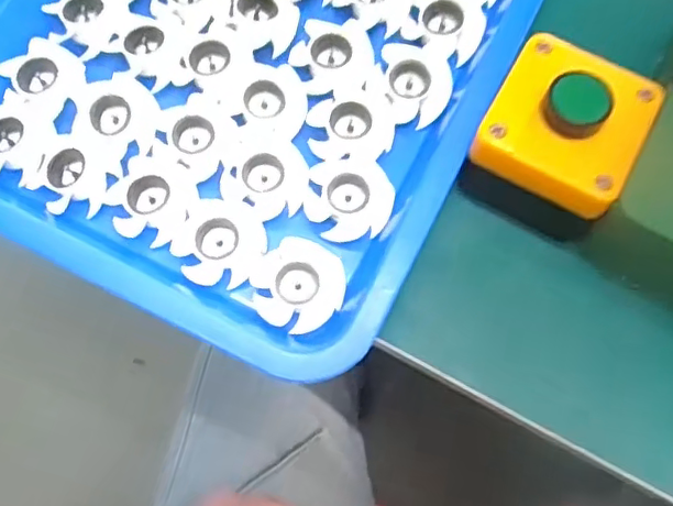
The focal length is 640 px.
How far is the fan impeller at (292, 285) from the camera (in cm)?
31.3
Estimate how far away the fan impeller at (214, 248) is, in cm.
31.7
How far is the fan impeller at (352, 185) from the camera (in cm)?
32.4
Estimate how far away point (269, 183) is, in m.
0.326
